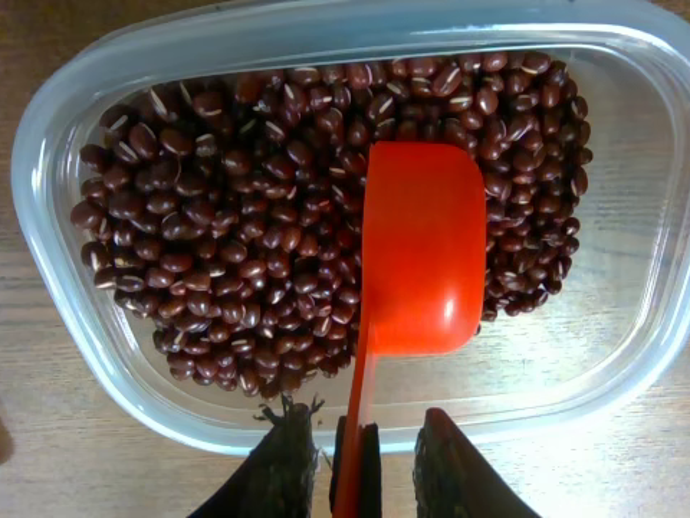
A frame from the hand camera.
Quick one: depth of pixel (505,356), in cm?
21.6 centimeters
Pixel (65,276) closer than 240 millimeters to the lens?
yes
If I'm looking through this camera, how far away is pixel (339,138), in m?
0.118 meters
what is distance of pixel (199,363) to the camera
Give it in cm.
13.7 centimeters
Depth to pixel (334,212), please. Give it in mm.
125 millimeters
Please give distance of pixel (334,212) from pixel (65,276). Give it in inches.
2.6 inches
